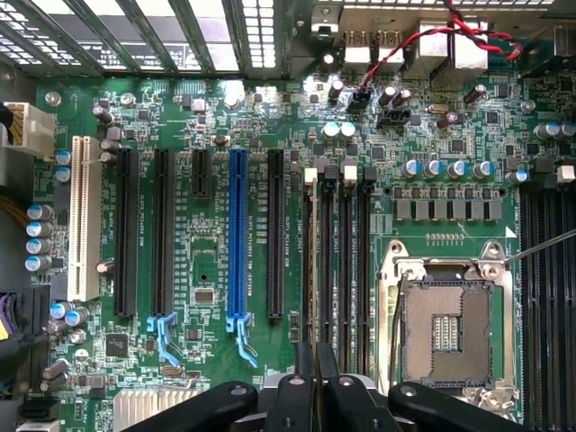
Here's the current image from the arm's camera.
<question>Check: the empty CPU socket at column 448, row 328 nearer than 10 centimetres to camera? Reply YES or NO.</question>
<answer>NO.</answer>
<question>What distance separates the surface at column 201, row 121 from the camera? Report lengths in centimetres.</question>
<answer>Approx. 20 centimetres.</answer>
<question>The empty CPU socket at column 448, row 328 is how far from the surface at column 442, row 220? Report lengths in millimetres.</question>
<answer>Approx. 61 millimetres.</answer>
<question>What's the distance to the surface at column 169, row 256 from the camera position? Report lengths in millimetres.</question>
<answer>Approx. 195 millimetres.</answer>
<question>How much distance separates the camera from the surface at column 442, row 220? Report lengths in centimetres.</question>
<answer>Approx. 20 centimetres.</answer>
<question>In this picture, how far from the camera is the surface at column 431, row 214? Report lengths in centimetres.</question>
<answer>Approx. 20 centimetres.</answer>
